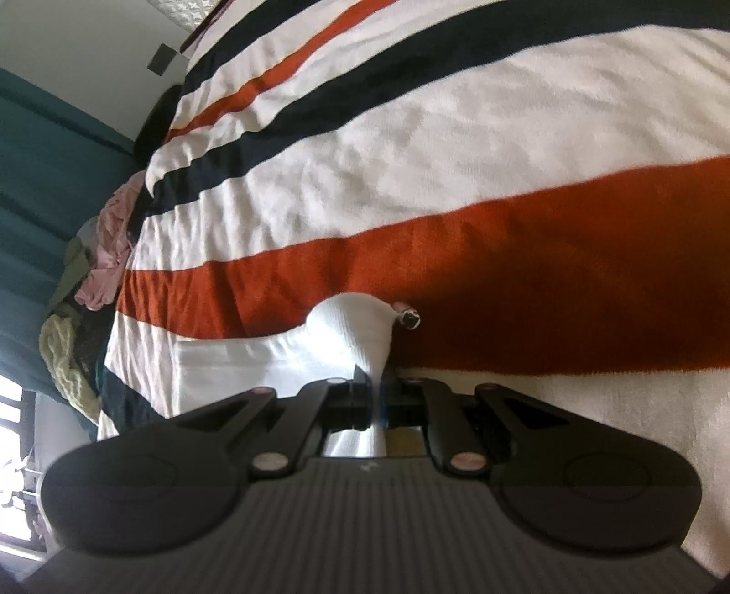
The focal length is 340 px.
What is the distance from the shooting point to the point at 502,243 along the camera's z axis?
146mm

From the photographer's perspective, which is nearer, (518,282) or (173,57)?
(518,282)

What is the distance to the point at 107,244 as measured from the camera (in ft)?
3.413

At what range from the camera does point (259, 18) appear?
0.503 metres

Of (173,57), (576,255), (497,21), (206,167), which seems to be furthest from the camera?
(173,57)

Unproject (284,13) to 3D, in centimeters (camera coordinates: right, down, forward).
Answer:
(-16.3, -50.6, 46.8)

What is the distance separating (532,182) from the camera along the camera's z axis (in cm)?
14.1

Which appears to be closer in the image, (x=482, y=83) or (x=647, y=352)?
(x=647, y=352)

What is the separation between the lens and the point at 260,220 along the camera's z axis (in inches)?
11.94

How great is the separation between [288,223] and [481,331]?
0.617ft

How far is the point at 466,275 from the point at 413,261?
1.29 inches

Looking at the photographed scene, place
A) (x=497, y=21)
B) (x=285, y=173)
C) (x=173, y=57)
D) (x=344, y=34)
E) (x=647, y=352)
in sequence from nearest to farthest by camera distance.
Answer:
1. (x=647, y=352)
2. (x=497, y=21)
3. (x=285, y=173)
4. (x=344, y=34)
5. (x=173, y=57)

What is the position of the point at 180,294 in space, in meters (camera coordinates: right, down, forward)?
(-0.249, 0.011, 0.391)

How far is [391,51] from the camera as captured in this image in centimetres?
25.2

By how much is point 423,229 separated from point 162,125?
1.625m

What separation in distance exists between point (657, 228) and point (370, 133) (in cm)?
20.2

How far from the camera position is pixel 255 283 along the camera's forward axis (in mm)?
279

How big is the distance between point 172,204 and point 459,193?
20.38 inches

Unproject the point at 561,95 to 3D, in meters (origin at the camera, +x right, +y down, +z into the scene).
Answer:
(0.098, -0.099, 0.136)

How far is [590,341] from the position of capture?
0.108 metres

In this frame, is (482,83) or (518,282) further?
(482,83)

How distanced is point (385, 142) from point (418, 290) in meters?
0.115

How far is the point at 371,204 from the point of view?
215 mm
